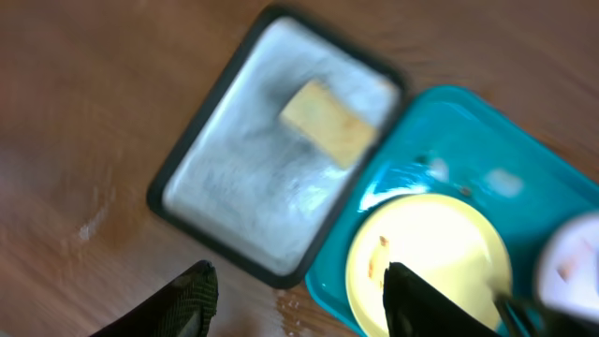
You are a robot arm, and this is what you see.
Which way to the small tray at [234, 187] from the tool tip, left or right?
left

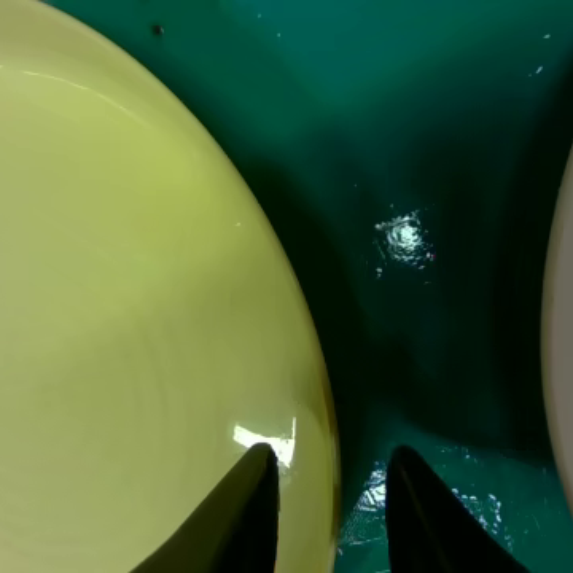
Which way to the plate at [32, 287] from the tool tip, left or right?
left

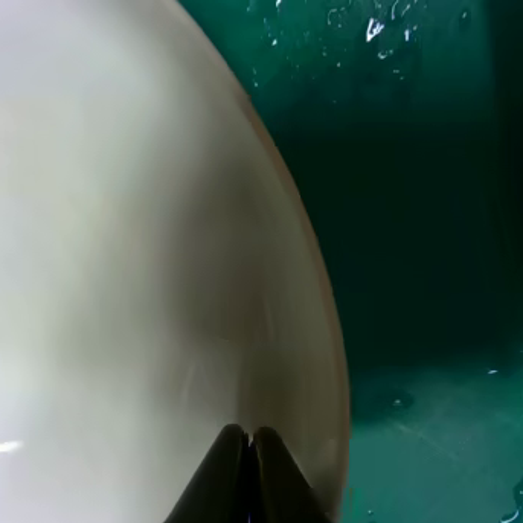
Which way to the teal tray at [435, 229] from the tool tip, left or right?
right

